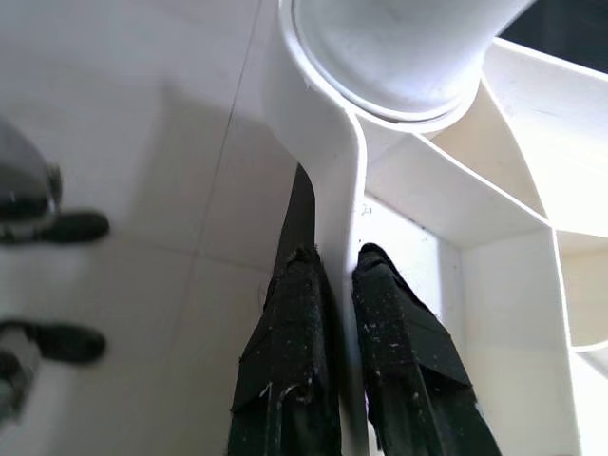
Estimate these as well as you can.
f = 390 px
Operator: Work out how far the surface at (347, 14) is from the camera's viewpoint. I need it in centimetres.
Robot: About 8.9 centimetres.
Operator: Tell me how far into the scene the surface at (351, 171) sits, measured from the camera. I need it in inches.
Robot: About 3.5 inches.
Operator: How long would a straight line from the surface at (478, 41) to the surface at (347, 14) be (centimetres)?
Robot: About 3.2 centimetres.
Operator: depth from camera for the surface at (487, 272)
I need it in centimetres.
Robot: About 17.9 centimetres.
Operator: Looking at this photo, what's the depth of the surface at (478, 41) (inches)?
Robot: About 3.6 inches.
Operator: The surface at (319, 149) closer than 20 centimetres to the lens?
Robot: Yes.
